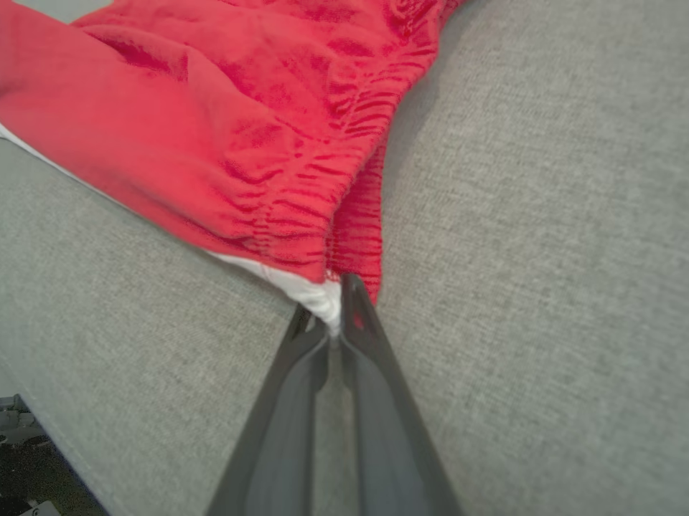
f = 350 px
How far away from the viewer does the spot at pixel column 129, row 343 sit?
~11.5 cm

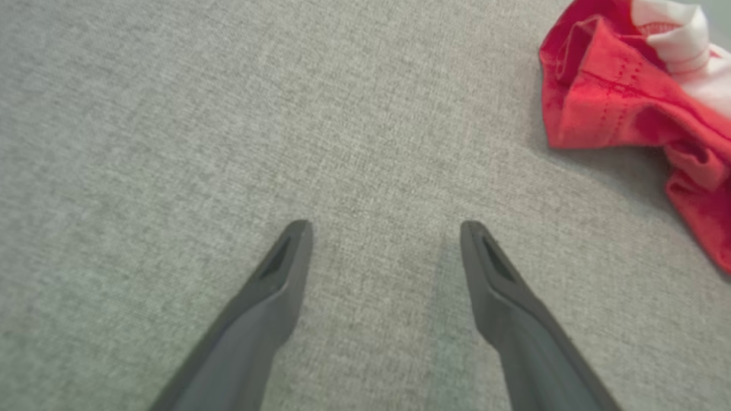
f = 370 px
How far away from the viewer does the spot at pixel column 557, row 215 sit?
~11.7 cm

